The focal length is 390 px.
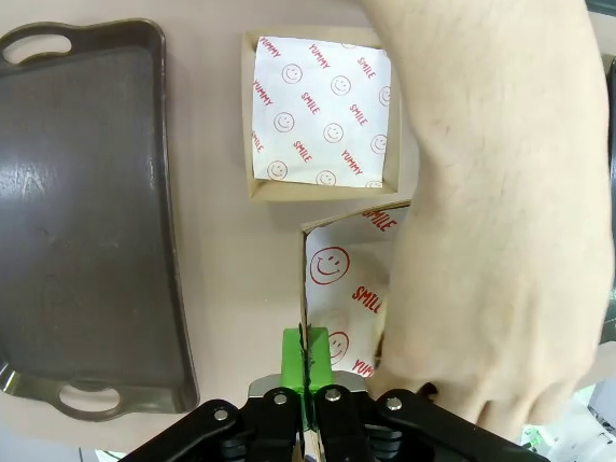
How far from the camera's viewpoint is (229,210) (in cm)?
35.6

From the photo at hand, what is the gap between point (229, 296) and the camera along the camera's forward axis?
37.7 cm

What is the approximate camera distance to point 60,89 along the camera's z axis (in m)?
0.303

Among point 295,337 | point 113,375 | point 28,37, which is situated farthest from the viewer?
point 113,375

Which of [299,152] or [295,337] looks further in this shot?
[299,152]

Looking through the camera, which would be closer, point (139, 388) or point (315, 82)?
point (315, 82)

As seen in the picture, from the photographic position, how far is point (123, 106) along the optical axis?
31.5cm

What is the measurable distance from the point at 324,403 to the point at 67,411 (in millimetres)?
412

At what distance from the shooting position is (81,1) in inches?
11.29

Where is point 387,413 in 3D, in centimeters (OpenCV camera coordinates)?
(2.1, 5.0, 9.8)

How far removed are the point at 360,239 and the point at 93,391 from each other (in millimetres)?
398

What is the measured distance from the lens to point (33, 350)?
362mm

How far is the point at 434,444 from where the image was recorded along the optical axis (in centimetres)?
8.7

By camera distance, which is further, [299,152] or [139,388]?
[139,388]

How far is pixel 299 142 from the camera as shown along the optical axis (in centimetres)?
34.4

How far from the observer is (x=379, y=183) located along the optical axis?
0.351m

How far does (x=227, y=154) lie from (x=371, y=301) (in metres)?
0.225

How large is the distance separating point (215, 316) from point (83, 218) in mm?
164

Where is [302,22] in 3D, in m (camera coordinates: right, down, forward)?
(-0.006, -0.190, 0.322)

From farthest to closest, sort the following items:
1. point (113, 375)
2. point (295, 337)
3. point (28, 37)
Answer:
point (113, 375) → point (28, 37) → point (295, 337)

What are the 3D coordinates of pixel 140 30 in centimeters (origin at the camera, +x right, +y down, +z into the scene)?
(-14.6, -17.3, 28.7)

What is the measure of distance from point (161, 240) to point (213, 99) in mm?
139

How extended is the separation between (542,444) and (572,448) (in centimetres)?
8.0
